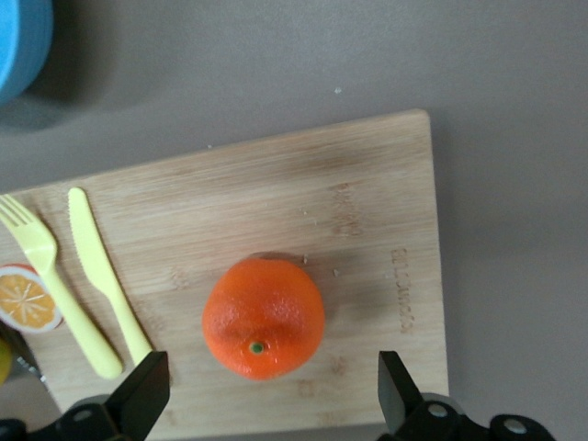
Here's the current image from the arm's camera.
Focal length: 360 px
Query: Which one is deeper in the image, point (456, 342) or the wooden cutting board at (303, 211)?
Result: point (456, 342)
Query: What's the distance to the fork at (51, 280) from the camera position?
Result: around 25.0 cm
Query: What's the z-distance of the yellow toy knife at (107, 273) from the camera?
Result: around 25.1 cm
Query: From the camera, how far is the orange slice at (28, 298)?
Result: around 26.2 cm
